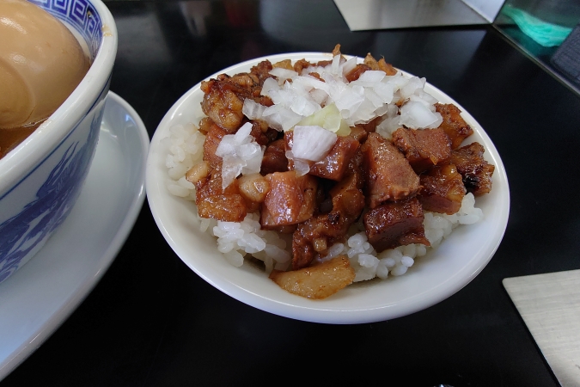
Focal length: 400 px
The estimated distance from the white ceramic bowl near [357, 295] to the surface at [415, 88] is 10.0cm.
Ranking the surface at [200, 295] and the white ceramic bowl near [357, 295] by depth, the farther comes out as the surface at [200, 295].
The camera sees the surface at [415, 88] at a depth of 18.4cm.
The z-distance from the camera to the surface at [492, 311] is 17.4cm.
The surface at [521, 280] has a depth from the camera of 18.5cm.
